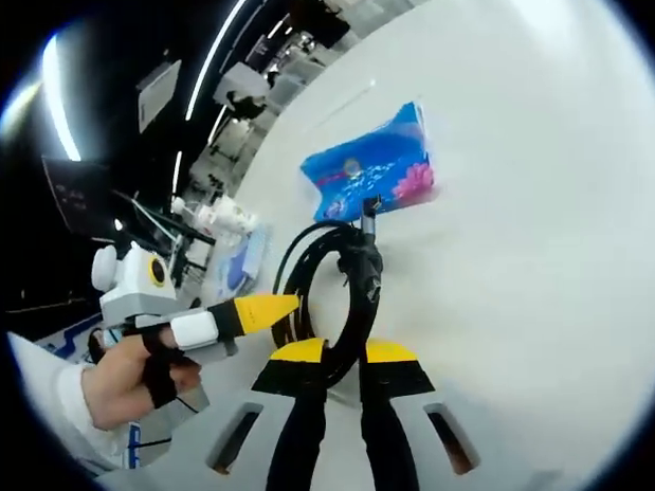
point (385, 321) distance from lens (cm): 12.8
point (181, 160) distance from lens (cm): 407.5
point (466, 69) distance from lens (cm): 14.1
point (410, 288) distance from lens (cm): 12.4
